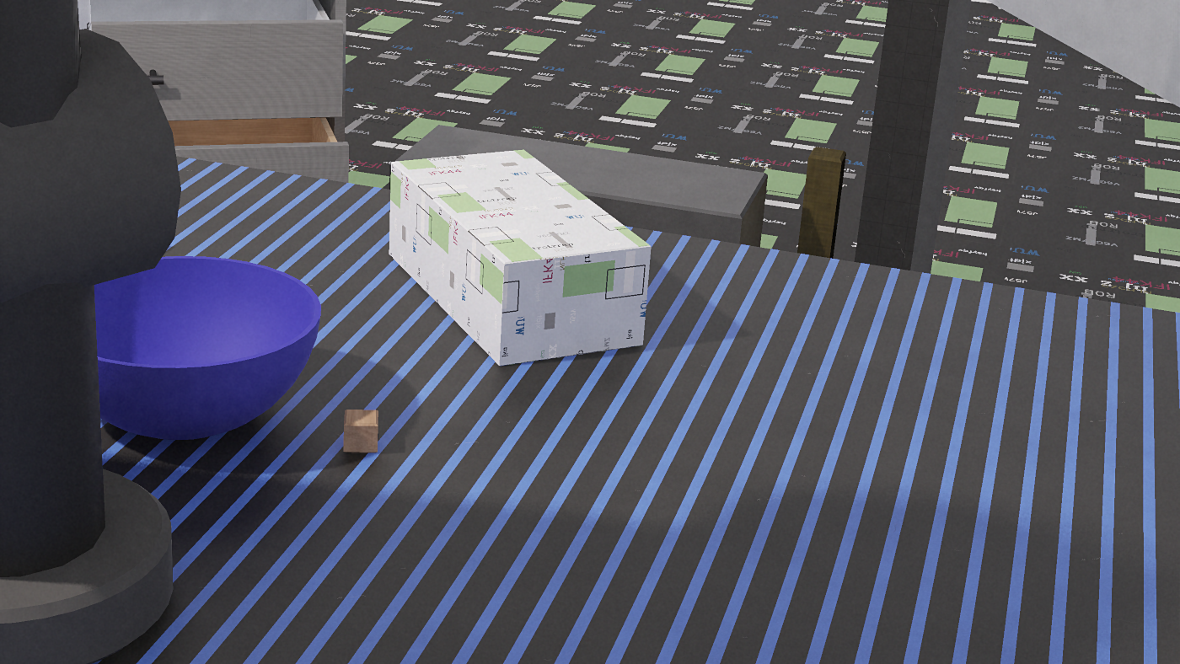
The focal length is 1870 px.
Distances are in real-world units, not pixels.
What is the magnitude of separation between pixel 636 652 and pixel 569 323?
30.4 cm

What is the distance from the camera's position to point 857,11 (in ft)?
17.134

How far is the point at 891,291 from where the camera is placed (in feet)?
3.968

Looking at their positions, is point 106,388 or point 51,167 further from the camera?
point 106,388

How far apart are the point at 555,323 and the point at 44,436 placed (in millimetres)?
380

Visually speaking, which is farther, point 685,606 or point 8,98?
point 685,606

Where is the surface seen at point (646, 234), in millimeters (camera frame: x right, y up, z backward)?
(38, 66, -1274)

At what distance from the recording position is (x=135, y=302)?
3.350 ft

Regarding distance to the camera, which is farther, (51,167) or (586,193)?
(586,193)

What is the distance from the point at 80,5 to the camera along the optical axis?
1282mm

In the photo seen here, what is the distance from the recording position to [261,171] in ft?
4.399

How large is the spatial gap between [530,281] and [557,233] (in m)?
0.047

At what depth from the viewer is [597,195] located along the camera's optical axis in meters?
2.517

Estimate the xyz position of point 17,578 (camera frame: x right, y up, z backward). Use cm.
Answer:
(-23.5, -10.1, -76.7)

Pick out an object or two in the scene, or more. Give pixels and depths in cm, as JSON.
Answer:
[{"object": "box", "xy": [518, 256], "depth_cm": 105.0}]

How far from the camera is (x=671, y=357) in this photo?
109.3 cm

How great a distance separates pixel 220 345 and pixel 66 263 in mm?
307

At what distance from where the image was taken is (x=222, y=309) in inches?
40.61
